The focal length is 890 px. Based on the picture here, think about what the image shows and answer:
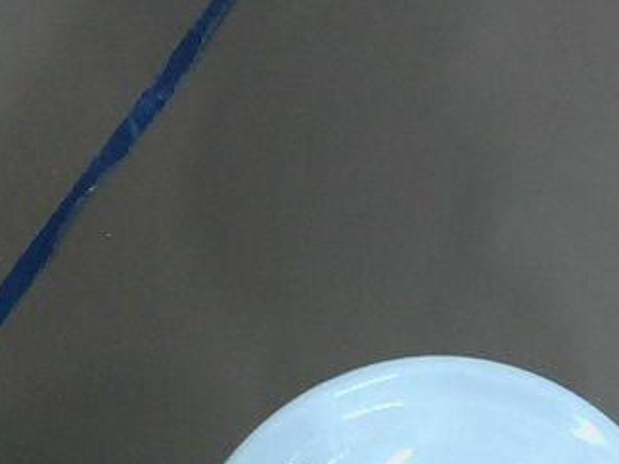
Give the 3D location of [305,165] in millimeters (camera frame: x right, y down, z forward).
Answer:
(-1, -24, 329)

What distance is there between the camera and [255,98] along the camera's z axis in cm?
33.2

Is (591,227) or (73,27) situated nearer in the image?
(591,227)

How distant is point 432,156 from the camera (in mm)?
324

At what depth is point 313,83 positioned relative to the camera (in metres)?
0.330

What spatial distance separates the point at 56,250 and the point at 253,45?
105 millimetres

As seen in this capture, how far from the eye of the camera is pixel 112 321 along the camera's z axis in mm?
335

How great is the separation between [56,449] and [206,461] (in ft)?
0.180

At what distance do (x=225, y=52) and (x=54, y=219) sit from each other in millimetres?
88

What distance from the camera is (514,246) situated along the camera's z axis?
1.048ft

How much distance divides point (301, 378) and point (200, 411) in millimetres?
39

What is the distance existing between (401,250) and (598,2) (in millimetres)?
117

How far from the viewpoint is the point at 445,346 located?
12.67 inches

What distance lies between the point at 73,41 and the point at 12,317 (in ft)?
0.343

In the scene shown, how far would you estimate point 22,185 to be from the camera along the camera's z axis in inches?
13.43

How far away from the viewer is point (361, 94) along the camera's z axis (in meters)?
0.327

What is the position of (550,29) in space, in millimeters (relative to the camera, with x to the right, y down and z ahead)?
(89, -74, 319)

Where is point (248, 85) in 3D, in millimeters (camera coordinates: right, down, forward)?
(-23, -54, 332)

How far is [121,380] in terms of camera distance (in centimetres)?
33.4
